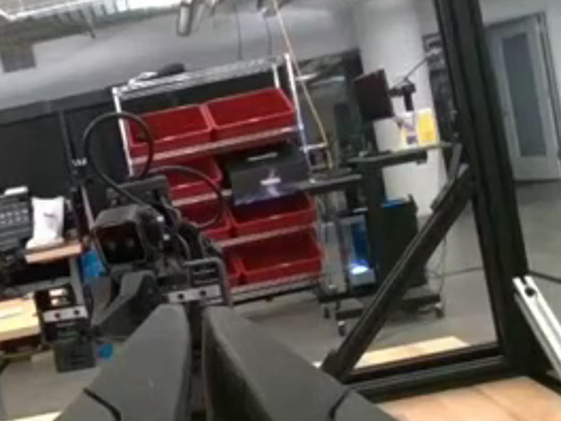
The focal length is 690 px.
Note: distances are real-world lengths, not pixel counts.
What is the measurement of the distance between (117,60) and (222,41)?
689 millimetres

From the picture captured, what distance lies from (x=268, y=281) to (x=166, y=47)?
1703mm

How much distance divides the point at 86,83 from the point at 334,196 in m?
1.758

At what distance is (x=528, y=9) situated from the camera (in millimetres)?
4809

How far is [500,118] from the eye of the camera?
790 mm

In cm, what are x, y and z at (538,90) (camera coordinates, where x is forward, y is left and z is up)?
(482.6, -159.7, 76.4)

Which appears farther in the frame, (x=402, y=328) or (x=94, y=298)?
(x=402, y=328)

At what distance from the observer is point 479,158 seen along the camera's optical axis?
785 mm

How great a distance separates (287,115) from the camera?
4.154 m

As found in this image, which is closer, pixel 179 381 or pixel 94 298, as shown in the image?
pixel 179 381

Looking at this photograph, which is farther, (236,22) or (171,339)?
(236,22)

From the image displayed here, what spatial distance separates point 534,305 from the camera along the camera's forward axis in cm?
78.0

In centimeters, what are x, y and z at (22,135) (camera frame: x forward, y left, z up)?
(425.3, 167.2, 49.5)

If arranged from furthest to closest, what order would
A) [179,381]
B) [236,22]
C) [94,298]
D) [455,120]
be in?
[236,22]
[455,120]
[94,298]
[179,381]

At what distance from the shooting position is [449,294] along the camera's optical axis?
4.168 meters

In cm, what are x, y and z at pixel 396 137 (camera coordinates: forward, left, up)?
(421.1, -63.7, 42.3)

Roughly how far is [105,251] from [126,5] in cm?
392.4

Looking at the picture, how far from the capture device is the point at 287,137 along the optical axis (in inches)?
162.64

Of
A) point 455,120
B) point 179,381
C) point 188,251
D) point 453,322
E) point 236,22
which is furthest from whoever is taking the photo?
point 236,22

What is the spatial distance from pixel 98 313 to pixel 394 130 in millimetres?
3766

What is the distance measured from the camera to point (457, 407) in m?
0.752

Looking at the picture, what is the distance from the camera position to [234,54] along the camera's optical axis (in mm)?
4534

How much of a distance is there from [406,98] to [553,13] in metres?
1.310
